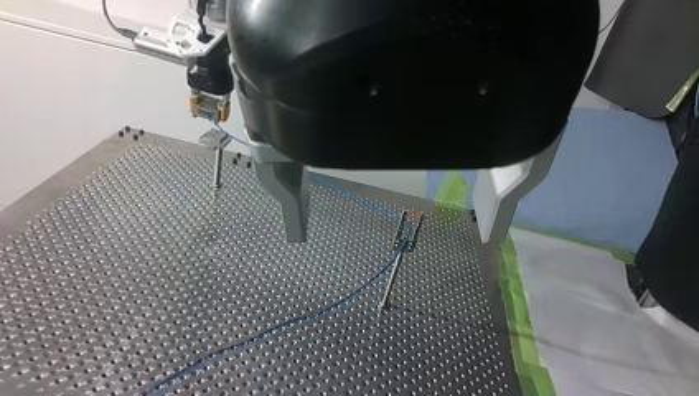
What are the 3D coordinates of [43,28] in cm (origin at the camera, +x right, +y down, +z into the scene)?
(-89.9, -53.3, 144.6)

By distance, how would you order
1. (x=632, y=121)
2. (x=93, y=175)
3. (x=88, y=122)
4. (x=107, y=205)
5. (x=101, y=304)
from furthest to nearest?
1. (x=88, y=122)
2. (x=632, y=121)
3. (x=93, y=175)
4. (x=107, y=205)
5. (x=101, y=304)

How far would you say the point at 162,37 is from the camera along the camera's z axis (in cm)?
68.1

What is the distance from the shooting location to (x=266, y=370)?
1.991 feet

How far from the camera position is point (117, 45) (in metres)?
1.45

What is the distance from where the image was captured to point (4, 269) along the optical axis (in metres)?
0.65

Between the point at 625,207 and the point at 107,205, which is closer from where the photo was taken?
the point at 107,205

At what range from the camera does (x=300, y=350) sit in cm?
64.6

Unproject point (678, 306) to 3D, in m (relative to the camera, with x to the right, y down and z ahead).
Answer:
(0.608, 0.174, 0.945)

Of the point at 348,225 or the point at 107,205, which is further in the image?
the point at 348,225

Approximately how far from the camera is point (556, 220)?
1.23 metres

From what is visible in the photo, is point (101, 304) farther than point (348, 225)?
No

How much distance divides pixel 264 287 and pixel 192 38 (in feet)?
1.19

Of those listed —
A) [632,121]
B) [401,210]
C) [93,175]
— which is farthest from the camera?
[632,121]

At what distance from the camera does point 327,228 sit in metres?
0.92

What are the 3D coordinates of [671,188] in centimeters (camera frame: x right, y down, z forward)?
(63.7, -5.0, 101.2)

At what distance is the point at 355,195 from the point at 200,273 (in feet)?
1.35

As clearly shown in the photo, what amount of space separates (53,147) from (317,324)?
1.37 meters

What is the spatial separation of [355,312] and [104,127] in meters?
1.23

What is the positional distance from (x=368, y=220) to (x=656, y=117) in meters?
0.96

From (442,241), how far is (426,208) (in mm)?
123

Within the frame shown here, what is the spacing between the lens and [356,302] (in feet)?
2.47

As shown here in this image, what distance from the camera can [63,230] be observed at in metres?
0.74
